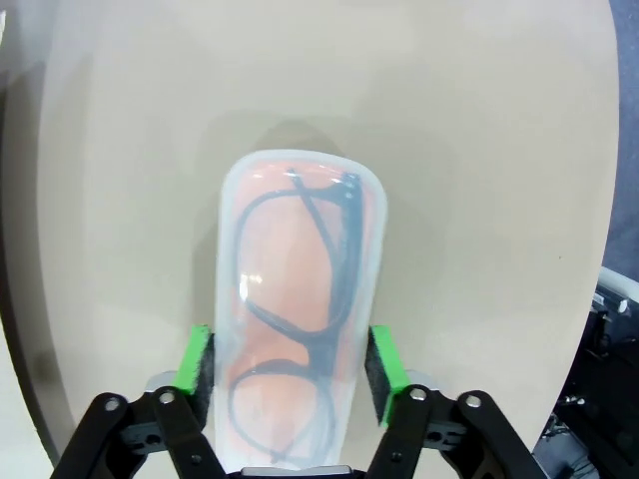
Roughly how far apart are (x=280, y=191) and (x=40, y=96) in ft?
0.43

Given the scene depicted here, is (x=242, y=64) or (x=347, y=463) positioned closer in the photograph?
(x=242, y=64)

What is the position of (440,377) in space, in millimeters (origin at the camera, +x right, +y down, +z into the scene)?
(66, 71, 181)

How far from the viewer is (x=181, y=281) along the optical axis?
15.6cm

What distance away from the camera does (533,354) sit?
18.4cm

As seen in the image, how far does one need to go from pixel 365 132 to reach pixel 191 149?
7.4cm

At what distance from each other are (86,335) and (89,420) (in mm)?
101

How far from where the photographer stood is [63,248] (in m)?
0.15

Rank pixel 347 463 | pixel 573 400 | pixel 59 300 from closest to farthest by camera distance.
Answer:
1. pixel 59 300
2. pixel 347 463
3. pixel 573 400

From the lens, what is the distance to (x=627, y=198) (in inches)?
41.51

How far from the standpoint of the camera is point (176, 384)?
103mm

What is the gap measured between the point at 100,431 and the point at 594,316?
156.4 cm

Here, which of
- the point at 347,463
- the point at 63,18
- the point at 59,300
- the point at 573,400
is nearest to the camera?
the point at 63,18

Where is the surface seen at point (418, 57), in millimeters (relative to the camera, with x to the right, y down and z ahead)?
(43, -83, 139)

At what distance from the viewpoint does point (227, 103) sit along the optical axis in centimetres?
13.8

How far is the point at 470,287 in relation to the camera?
16.9 cm

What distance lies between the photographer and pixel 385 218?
5.77 inches

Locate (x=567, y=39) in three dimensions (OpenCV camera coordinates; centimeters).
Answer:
(13.5, -11.3, 14.0)

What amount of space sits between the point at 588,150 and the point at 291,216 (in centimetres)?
16.7

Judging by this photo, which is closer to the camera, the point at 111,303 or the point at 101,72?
the point at 101,72

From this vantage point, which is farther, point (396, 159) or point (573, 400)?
point (573, 400)

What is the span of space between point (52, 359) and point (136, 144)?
13.4 cm

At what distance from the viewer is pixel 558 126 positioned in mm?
152
